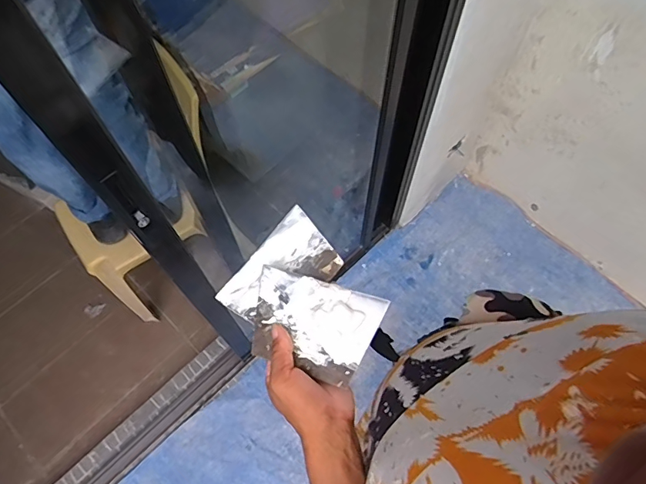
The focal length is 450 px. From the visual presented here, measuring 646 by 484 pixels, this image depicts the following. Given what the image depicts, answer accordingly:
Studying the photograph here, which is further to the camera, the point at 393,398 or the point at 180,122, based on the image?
the point at 180,122

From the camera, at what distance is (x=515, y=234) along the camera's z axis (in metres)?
1.87

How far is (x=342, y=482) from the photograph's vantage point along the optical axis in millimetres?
428

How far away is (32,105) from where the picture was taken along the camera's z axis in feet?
1.36

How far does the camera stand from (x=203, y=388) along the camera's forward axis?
161.3 centimetres

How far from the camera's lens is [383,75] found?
36.80 inches

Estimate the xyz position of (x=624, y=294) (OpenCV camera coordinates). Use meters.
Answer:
(1.180, 0.204, 1.785)

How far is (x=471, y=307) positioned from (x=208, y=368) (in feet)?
4.37

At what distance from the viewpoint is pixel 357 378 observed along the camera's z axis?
5.117ft

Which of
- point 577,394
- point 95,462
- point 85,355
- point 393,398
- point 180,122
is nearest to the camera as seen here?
point 577,394

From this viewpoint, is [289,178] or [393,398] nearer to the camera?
[393,398]

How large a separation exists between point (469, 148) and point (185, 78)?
1.18m

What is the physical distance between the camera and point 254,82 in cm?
221.7

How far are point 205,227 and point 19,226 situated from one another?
1.24m

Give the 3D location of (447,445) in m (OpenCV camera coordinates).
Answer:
(0.078, 0.127, 0.285)

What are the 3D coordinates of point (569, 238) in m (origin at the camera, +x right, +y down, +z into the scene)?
(1.010, -0.013, 1.871)

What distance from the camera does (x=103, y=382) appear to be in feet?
5.79

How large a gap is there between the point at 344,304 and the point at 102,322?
167.1 cm

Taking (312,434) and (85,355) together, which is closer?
(312,434)

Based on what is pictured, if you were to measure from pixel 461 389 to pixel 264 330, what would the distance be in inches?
9.27

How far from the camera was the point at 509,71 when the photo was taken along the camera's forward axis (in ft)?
5.00

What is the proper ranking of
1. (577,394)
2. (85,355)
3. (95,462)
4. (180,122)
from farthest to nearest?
(85,355) > (95,462) > (180,122) > (577,394)

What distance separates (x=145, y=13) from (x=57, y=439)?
1.51 metres
